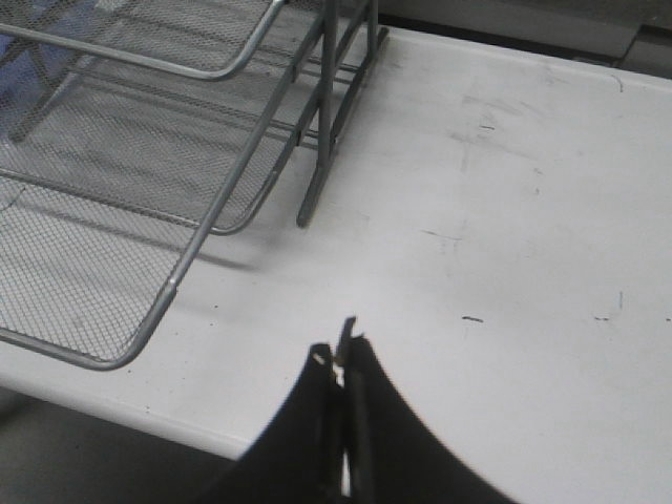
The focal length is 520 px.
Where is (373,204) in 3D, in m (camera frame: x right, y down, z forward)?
(0.035, -0.031, 0.450)

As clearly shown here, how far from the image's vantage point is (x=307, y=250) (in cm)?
42.0

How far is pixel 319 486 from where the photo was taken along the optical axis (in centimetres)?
6.4

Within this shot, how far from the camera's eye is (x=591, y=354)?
374 mm

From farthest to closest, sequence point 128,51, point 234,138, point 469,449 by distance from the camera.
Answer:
point 234,138
point 469,449
point 128,51

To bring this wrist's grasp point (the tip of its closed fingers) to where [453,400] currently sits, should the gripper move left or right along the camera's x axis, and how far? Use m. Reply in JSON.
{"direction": "right", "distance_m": 0.078}

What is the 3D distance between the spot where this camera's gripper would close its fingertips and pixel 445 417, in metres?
0.255

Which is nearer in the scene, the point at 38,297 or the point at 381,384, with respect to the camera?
the point at 381,384

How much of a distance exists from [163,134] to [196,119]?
0.035 meters

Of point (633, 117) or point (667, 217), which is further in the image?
point (633, 117)

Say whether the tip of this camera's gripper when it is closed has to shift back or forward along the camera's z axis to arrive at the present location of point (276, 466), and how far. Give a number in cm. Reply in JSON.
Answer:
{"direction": "back", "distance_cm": 4.8}

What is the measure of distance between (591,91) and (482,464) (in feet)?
1.327

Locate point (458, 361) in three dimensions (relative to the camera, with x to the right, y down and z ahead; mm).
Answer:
(89, 86, 368)

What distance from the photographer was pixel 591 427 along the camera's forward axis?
34.4 cm

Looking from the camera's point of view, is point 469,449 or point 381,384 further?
point 469,449

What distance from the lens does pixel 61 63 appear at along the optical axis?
50.4cm

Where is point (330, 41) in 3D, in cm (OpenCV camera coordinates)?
(-0.2, -14.3, 37.3)

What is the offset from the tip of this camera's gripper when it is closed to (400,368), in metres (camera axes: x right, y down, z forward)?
(0.045, 0.058, 0.248)

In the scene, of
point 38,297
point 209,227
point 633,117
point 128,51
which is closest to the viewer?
point 209,227

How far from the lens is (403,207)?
1.473ft

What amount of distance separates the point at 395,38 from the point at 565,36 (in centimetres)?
18.0

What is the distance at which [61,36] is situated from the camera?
320 mm

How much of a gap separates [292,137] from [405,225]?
12.3cm

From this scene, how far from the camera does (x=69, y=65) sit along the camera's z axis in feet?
1.677

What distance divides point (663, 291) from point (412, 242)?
197 mm

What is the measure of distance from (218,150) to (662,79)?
47.2 centimetres

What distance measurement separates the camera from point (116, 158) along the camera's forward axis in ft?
1.529
